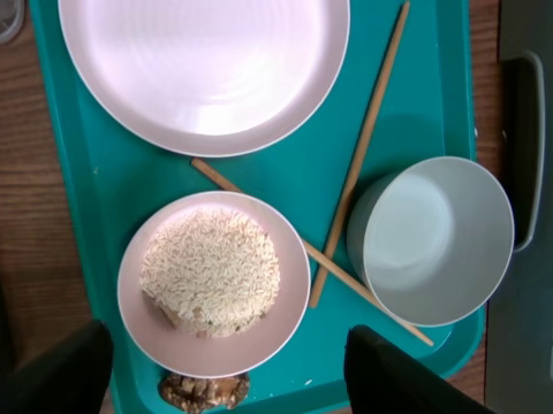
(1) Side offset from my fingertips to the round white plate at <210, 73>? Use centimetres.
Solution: 1.4 left
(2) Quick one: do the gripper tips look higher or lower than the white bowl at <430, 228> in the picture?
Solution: lower
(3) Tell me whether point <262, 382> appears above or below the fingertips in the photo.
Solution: below
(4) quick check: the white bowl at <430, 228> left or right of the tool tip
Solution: right
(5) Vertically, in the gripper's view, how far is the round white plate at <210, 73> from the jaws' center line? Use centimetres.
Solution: 4.3 up
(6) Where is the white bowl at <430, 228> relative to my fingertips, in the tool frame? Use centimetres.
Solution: 16.2 right / 7.5 down / 19.3 forward
